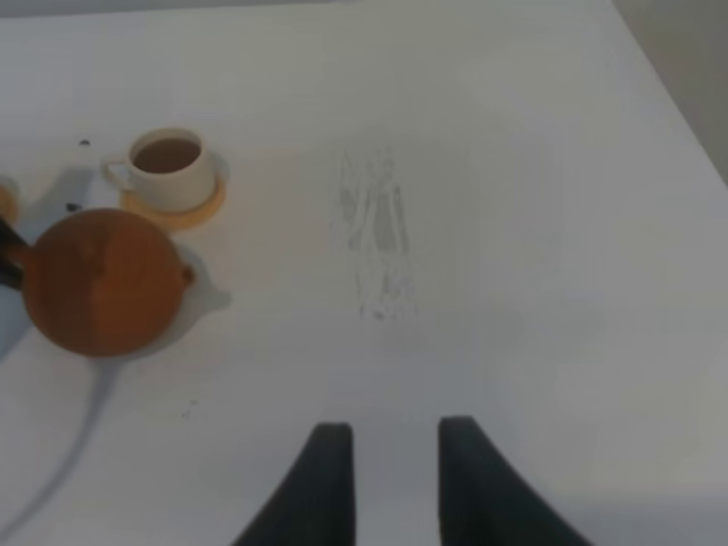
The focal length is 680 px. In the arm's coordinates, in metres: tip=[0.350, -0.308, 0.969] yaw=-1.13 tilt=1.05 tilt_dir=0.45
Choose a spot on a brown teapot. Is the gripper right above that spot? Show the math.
Brown teapot: at (102, 279)
Spot straight below the gripper: below the picture
Error right in the picture ≈ -0.139 m
Error up in the picture ≈ 0.169 m
Picture right, in the arm's axes = (cos(yaw), sin(yaw)) = (cos(-1.13), sin(-1.13)) = (0.427, -0.904)
Picture up, in the arm's axes = (-sin(yaw), cos(yaw)) = (0.904, 0.427)
Move = error right · picture right + error up · picture up = -0.139 · (0.427, -0.904) + 0.169 · (0.904, 0.427) = (0.093, 0.198) m
Target = tip + move = (0.350, -0.308) + (0.093, 0.198) = (0.443, -0.110) m
Length of the move = √(0.093² + 0.198²) = 0.219 m
Lined up (within 0.02 m)? 0.219 ≥ 0.02, so no
